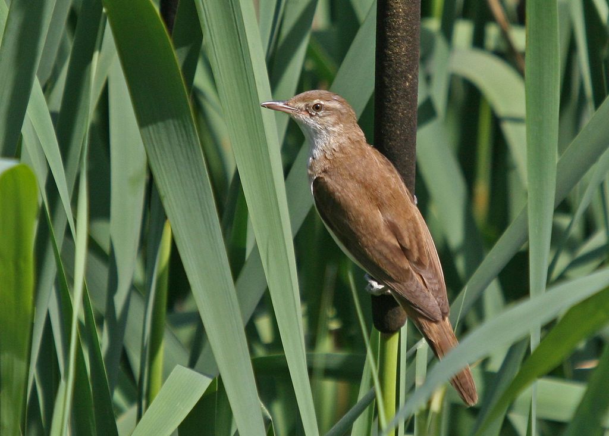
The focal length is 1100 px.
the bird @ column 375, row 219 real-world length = 0.175m
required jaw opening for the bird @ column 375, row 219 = 0.044m
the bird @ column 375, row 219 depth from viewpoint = 0.547m
